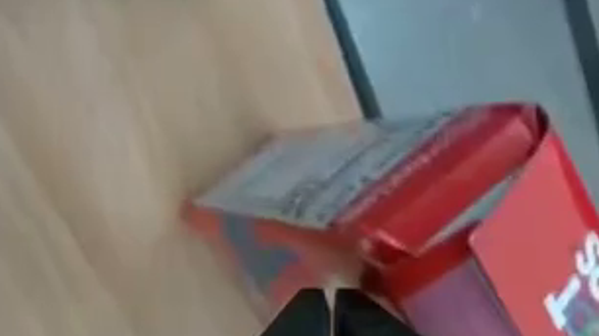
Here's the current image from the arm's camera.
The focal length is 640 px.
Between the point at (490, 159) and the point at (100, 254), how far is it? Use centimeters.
Around 13.2 cm, point to point.
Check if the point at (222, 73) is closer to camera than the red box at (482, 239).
nope
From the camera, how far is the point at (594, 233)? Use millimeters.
That's 105 mm.
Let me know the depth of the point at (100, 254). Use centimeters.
Maybe 19.4 cm.
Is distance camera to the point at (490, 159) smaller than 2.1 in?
nope
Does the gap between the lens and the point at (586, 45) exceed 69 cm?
yep
